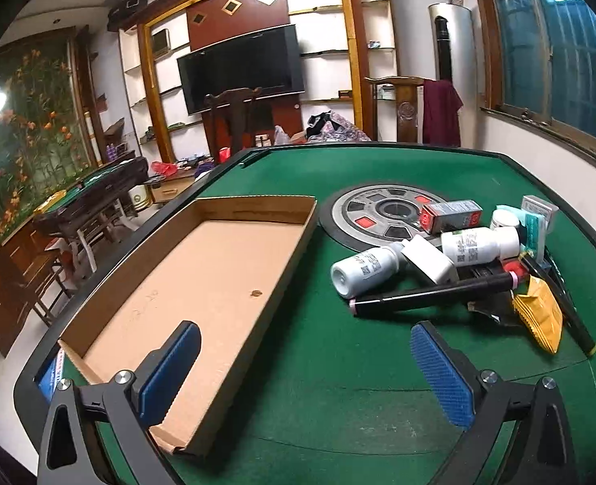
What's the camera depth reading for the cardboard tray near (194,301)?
23 centimeters
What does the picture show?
Two gripper jaws with blue pads reach over a green table holding an empty cardboard tray and a pile of bottles, small boxes and other items, with a TV and shelves in the background.
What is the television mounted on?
The back wall
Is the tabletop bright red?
No, the tabletop is green.
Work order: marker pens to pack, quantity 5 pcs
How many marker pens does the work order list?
The work order lists 5 pcs of marker pens.
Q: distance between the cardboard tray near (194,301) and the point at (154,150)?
309 centimeters
